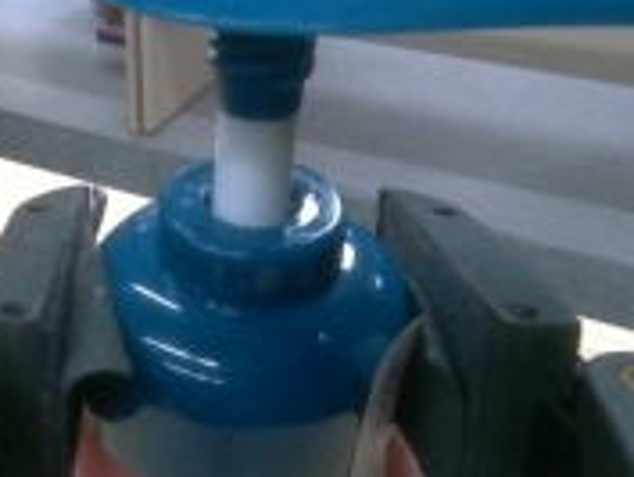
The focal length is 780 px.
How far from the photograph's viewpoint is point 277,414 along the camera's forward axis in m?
0.067

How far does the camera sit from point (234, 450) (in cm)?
6.8

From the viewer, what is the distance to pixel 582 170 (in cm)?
201.8

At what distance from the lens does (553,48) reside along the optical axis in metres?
1.558

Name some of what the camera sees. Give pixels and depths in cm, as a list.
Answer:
- pink pump bottle (245, 303): 6.8 cm

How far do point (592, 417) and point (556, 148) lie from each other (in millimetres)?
2121

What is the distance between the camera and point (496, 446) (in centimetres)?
7.6

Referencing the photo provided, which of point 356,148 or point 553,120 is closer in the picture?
point 356,148

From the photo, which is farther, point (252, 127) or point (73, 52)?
point (73, 52)

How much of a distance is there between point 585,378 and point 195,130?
2013 mm

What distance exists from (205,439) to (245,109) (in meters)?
0.029

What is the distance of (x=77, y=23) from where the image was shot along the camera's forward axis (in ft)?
8.625

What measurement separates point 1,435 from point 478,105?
229.6 centimetres

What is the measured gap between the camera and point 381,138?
208.1cm

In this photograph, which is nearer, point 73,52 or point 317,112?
point 317,112

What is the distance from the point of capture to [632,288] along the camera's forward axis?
64.97 inches

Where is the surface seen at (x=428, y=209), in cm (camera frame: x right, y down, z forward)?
(1.2, -0.3, 9.5)

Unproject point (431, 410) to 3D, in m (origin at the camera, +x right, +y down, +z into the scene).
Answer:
(0.011, 0.017, 0.081)
